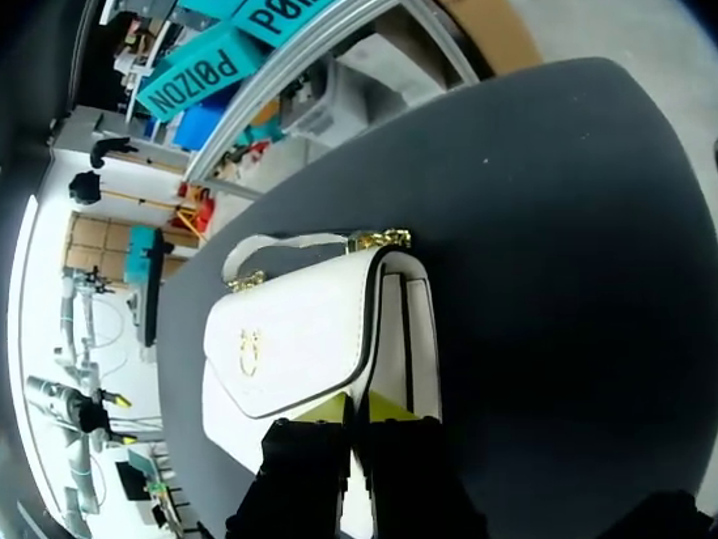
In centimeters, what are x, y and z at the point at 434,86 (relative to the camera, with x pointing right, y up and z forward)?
(28.8, 70.3, 86.3)

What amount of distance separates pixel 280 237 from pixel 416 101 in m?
1.022

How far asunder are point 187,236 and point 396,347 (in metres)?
3.769

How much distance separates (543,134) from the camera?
0.364 feet

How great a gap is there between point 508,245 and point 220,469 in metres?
0.472

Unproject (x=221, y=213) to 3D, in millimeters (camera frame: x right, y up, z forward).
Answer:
(-1419, 596, 2588)

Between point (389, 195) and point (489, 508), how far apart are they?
0.198m

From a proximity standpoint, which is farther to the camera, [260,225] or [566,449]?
[260,225]

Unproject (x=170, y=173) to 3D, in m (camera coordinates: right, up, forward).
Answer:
(-2.368, 1.265, 2.764)

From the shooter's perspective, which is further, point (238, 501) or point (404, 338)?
point (238, 501)

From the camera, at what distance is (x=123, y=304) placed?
220.1 cm

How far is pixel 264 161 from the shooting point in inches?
78.29

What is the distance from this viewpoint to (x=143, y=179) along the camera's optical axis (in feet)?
8.367

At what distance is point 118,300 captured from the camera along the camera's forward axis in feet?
7.057

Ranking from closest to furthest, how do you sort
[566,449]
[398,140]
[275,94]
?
[566,449], [398,140], [275,94]

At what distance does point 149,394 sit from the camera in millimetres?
2145

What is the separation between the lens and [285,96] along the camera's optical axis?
115.7cm

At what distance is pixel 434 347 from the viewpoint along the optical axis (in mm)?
127

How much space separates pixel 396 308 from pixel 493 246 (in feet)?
0.188

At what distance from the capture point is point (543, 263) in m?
0.107

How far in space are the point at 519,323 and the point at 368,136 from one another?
0.171m

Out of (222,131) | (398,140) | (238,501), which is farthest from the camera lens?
(222,131)

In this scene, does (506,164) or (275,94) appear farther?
(275,94)
